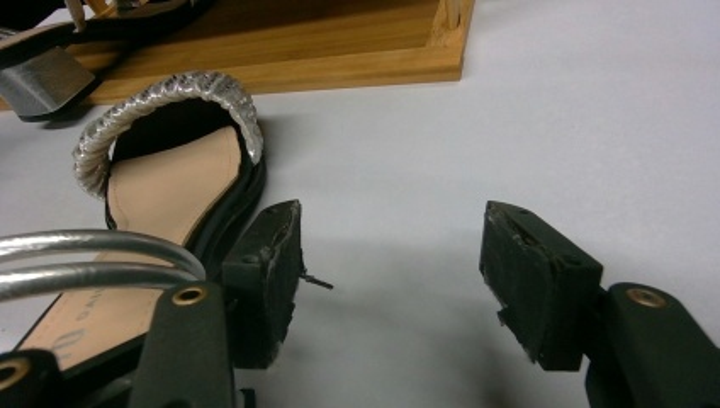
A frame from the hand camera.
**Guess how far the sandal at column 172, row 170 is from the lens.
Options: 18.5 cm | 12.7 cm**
18.5 cm

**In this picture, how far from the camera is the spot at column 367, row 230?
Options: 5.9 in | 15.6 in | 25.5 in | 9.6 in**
5.9 in

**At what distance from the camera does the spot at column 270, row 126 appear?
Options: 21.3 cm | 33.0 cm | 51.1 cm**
21.3 cm

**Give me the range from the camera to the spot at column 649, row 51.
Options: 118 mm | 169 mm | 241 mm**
169 mm

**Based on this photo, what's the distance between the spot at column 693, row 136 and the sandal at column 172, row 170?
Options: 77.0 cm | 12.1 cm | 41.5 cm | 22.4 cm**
22.4 cm

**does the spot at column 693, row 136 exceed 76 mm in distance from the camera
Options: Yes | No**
Yes

